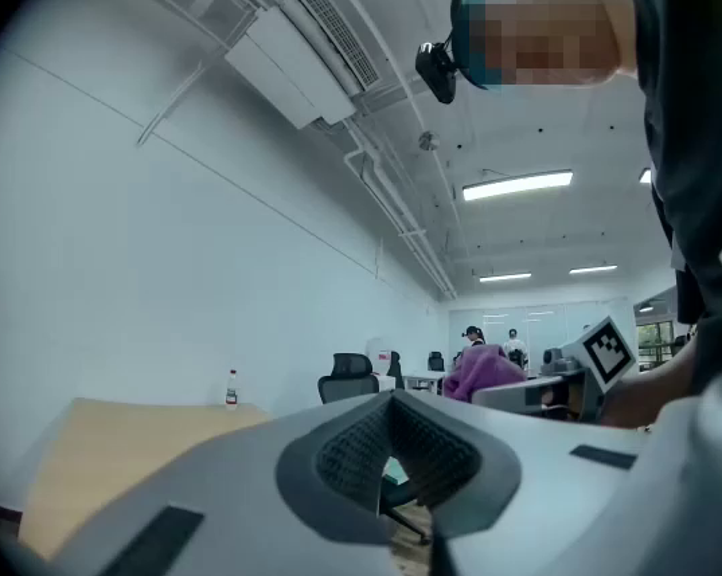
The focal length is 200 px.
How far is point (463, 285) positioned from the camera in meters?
4.98

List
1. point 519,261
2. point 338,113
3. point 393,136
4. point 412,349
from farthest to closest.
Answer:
point 519,261, point 412,349, point 393,136, point 338,113

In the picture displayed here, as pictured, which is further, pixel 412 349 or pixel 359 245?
pixel 412 349

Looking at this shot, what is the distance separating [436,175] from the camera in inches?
103.53

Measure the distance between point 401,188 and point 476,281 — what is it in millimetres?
3533

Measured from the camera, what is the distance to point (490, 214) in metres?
3.13

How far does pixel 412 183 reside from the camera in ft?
7.77

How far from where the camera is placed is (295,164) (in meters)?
1.67

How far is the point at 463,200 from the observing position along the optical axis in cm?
297.5

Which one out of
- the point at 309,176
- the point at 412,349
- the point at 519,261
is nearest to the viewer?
the point at 309,176

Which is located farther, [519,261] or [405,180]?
[519,261]

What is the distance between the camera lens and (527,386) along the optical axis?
0.15 metres

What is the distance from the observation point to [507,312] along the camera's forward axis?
13.685 ft

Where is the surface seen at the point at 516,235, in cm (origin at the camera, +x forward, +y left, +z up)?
(351.1, -327.2, 113.6)

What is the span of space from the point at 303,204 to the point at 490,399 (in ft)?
6.21

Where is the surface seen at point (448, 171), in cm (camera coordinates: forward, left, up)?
(245.9, -119.2, 165.8)

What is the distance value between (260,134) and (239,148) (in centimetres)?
26.0

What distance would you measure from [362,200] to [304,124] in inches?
49.25

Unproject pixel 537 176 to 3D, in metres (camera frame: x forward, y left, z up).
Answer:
(1.402, -1.676, 1.107)

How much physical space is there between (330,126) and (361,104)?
1.494 feet

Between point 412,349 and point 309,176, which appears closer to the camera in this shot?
point 309,176

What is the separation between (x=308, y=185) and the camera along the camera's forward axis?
1.80 m

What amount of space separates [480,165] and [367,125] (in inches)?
65.87
